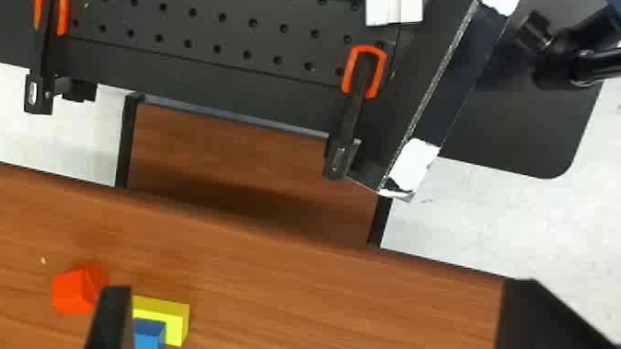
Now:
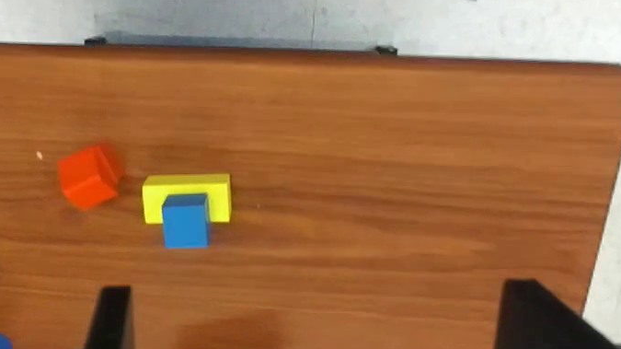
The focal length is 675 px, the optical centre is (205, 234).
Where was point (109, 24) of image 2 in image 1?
hidden
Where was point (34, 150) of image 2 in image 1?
[39, 256]
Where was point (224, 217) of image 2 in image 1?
[178, 341]
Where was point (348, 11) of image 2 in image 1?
hidden
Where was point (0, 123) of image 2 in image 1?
[16, 231]
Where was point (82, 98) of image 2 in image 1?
[82, 226]
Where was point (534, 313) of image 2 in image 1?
on the gripper
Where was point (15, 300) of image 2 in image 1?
out of view
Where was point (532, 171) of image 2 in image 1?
out of view
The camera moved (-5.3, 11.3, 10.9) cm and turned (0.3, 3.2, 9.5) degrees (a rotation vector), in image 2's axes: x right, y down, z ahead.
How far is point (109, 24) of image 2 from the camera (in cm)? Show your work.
In image 1: hidden, so can't triangulate
Depth by eye ≈ 119.4 cm
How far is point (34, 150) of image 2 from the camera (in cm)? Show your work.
In image 1: (39, 256)
Lens distortion: small
With the camera's turn undone = (39, 256) rotated by (-0.3, -3.2, -9.5) degrees = (5, 291)
Shift in y = 291 - 150 = 141 px
Pixels from centre = 291 - 234 = 57 px
Depth = (focal length × move down - pixels from centre × move ahead) / shift = (675 × 11.3 - 57 × 10.9) / 141 = (7627.5 - 621.3) / 141 = 7006.2 / 141 = 49.7 cm
